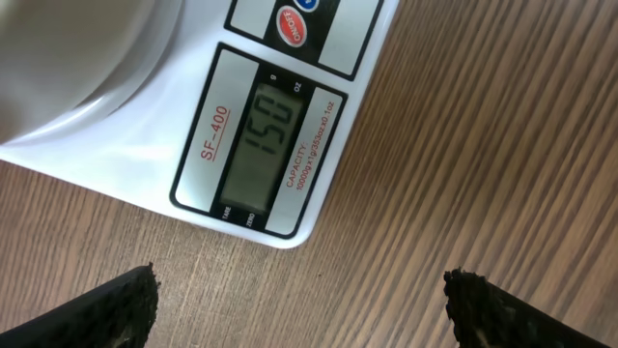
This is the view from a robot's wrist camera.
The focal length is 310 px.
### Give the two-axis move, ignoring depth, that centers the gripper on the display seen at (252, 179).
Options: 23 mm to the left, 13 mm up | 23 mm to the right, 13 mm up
23 mm to the left, 13 mm up

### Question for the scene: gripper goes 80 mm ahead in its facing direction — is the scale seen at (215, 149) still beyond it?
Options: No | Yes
No

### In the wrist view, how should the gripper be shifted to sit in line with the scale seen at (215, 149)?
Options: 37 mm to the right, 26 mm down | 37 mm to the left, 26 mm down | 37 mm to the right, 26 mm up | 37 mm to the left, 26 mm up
37 mm to the left, 26 mm up

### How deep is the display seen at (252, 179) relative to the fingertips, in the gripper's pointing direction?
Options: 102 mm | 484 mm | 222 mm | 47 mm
47 mm

